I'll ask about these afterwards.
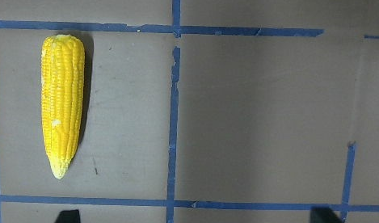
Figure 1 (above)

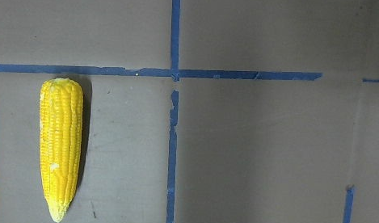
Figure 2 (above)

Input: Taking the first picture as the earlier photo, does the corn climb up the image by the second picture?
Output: No
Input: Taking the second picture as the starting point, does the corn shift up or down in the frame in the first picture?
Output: Up
